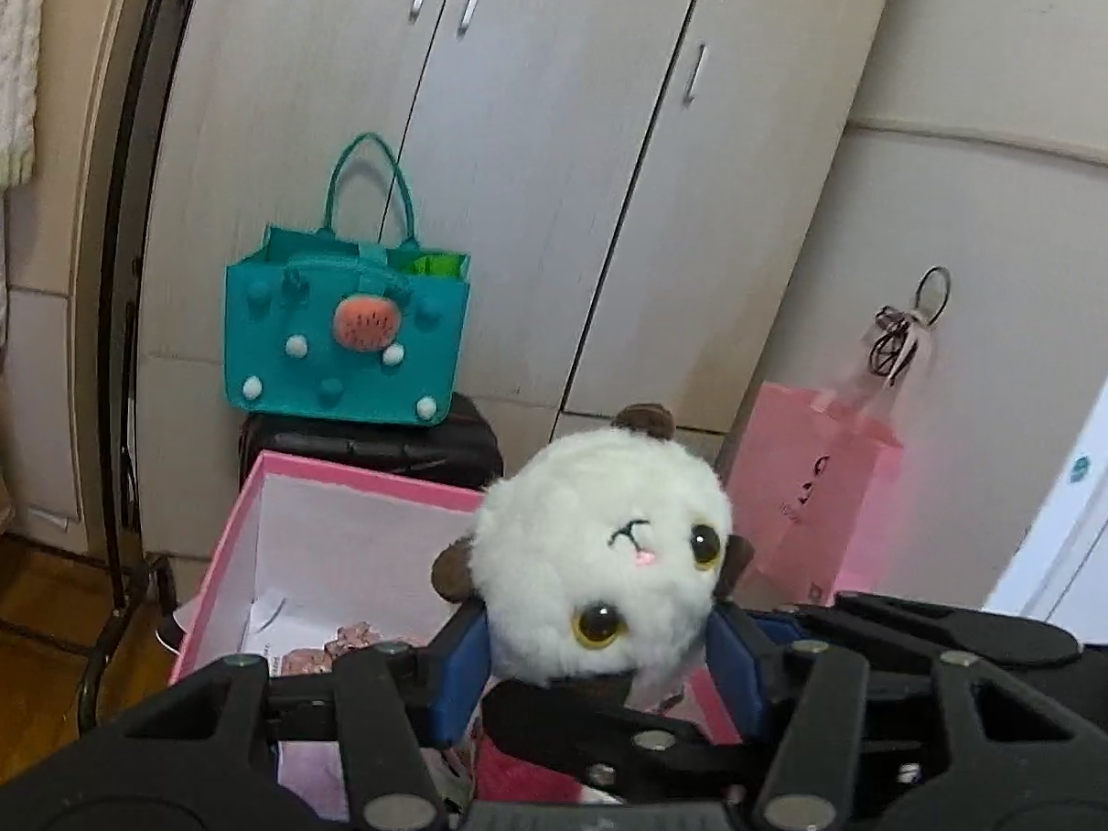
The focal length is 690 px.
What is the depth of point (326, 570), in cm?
33.7
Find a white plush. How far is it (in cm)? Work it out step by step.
Pixel: (550, 554)
Opposite edges: (567, 676), (625, 429)
Span in the image = √((625 − 567)² + (676 − 429)²) = 254 px
Physical span ≈ 5.3 cm
Distance from the camera = focal length × physical span / span in the image = 690 × 5.3 / 254 = 14.4 cm
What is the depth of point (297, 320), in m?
0.744
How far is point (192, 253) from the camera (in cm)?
82.0
